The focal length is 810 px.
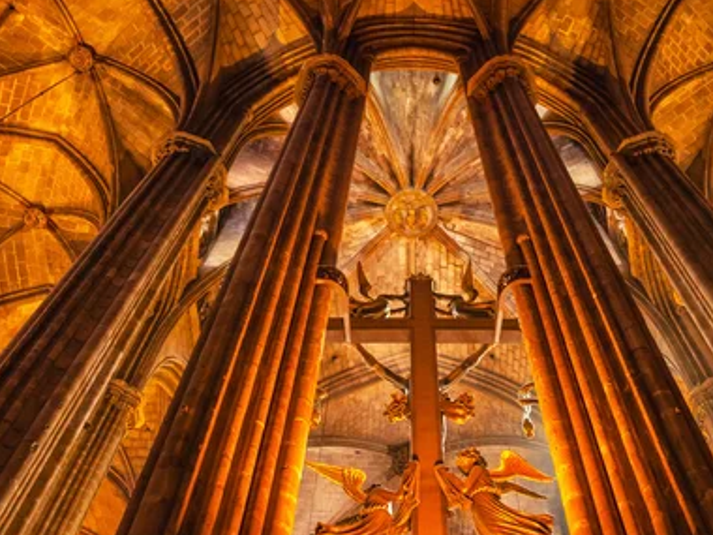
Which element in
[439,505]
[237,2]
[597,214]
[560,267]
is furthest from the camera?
[597,214]

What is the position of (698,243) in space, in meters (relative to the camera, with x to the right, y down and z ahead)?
(3.44, -0.24, 7.96)

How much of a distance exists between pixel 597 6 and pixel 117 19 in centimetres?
719

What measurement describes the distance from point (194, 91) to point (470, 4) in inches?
167

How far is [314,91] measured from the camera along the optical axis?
10358 mm

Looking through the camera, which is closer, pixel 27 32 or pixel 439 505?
pixel 439 505

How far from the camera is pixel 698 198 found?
8.63 m

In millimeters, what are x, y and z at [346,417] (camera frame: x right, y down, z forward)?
(-206, 3163, 17218)

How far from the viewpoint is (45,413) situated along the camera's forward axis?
21.0 feet

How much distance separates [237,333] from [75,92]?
811cm

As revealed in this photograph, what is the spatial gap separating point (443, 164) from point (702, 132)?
538cm

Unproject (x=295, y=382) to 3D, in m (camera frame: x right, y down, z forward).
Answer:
(-0.47, 0.89, 6.39)

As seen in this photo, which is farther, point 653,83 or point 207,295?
point 207,295

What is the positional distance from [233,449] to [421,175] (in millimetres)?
11409

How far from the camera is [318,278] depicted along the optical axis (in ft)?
24.8

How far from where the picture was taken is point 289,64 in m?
12.1

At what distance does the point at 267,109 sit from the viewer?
38.3ft

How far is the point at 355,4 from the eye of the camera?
39.2 feet

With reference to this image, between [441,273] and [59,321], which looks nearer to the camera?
[59,321]

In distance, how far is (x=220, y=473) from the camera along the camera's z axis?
5190 mm

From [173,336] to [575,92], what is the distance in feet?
24.2

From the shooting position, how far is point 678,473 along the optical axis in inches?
202

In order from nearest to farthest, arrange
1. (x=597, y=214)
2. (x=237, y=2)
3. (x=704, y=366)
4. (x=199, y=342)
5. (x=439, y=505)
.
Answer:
(x=439, y=505) → (x=199, y=342) → (x=704, y=366) → (x=237, y=2) → (x=597, y=214)
